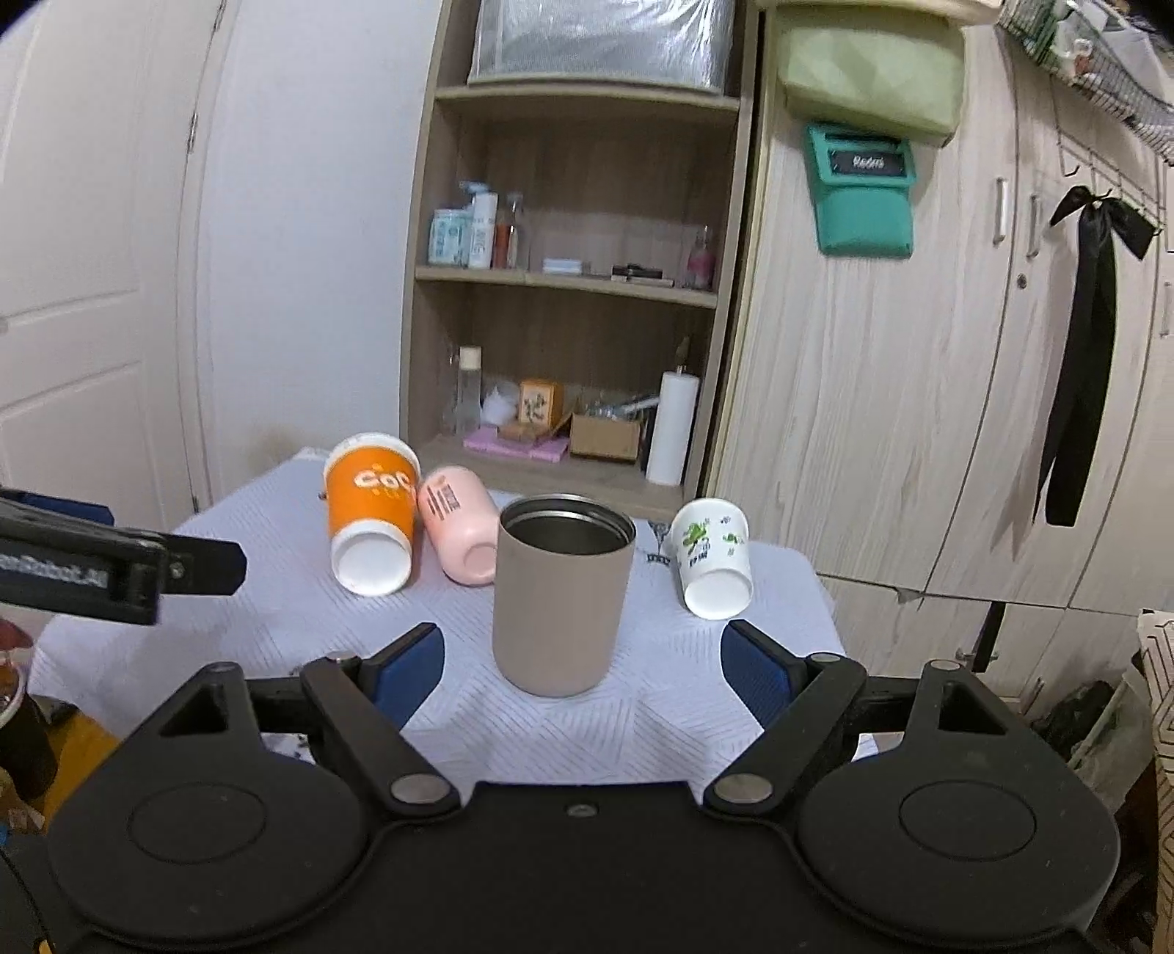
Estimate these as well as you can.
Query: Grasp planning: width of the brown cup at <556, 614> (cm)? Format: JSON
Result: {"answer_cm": 6.9}
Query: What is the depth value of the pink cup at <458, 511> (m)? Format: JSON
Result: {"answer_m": 0.389}
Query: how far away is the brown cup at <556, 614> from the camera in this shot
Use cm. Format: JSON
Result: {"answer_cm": 27.7}
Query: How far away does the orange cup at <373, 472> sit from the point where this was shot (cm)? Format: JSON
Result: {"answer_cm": 40.2}
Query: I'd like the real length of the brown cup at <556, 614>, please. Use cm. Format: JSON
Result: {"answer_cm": 11.7}
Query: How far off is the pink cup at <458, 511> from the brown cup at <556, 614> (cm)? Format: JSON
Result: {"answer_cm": 14.5}
